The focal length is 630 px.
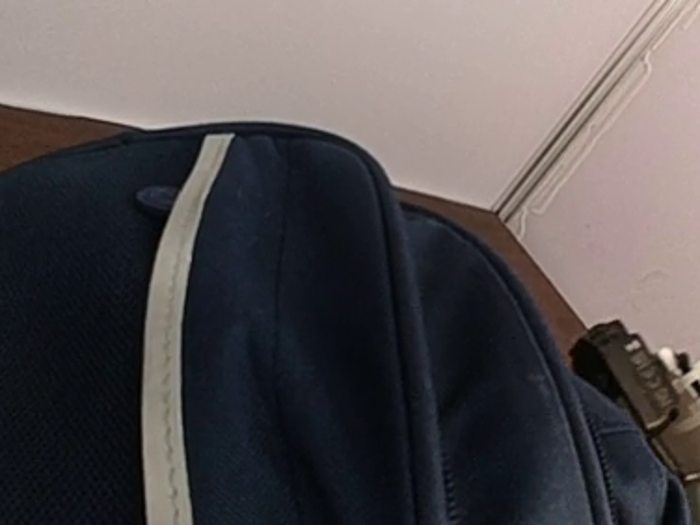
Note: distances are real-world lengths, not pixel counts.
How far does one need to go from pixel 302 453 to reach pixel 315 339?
0.025m

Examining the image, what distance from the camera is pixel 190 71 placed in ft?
2.124

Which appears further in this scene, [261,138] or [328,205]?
[261,138]

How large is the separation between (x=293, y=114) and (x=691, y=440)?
62.1cm

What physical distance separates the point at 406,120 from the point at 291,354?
2.411 ft

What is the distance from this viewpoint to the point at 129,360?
123mm

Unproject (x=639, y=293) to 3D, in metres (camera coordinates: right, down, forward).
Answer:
(0.427, 0.041, 0.859)

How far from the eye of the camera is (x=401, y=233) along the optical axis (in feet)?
0.449

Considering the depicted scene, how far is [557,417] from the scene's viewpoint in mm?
119

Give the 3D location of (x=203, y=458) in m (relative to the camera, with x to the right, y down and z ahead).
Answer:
(-0.027, 0.035, 0.108)

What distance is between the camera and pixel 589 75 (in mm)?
911

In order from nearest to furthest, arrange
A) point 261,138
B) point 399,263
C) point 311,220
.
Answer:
point 399,263
point 311,220
point 261,138

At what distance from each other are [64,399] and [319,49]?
64.0 cm

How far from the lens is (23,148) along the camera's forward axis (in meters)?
0.510

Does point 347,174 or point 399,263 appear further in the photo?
point 347,174

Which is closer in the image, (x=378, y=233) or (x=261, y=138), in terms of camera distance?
(x=378, y=233)

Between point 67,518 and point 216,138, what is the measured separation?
11.3cm

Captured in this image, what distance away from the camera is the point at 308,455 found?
0.111m

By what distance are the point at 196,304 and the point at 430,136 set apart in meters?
0.774

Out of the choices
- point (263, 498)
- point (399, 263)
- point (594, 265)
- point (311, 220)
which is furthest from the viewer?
point (594, 265)

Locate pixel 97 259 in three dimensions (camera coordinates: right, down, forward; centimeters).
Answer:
(-6.1, -0.1, 14.4)

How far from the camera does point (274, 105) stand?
72.6 cm

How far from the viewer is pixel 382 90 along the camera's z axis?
30.61 inches
